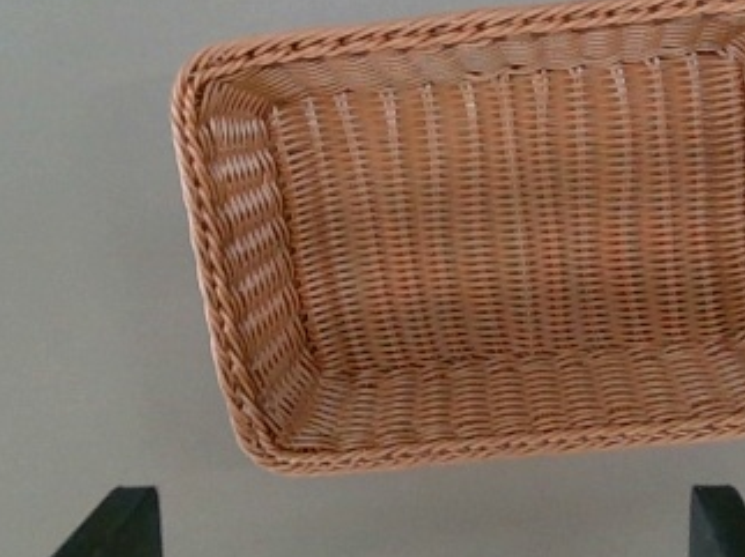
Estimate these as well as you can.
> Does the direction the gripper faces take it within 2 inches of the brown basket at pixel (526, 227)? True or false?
true
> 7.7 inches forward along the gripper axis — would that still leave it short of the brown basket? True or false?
true
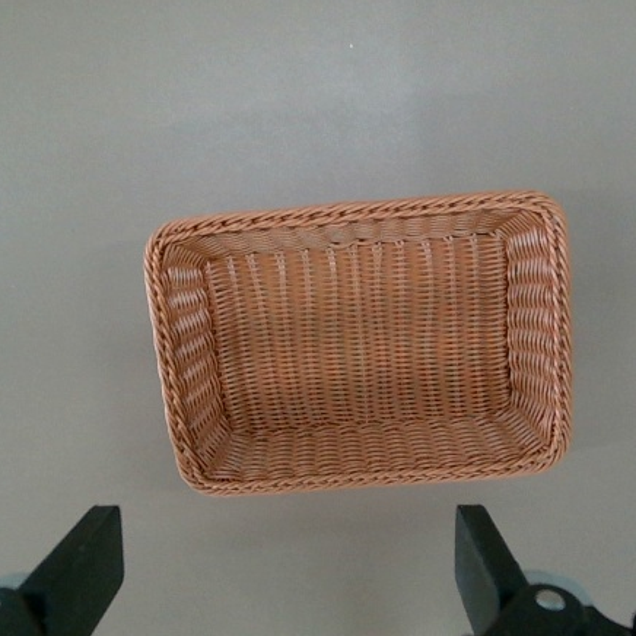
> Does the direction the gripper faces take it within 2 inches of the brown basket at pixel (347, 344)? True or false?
true
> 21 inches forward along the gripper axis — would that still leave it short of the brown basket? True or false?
false
